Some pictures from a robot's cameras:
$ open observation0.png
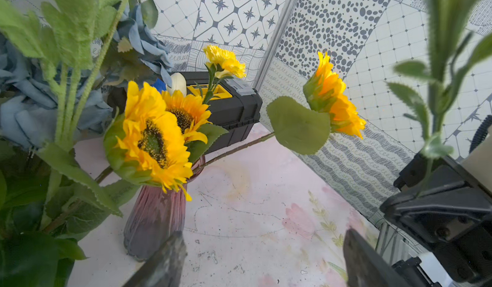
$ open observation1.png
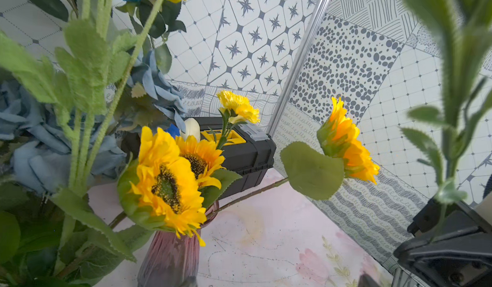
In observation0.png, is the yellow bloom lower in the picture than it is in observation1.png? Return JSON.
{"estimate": "no"}
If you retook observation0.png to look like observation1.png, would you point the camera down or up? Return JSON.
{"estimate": "up"}
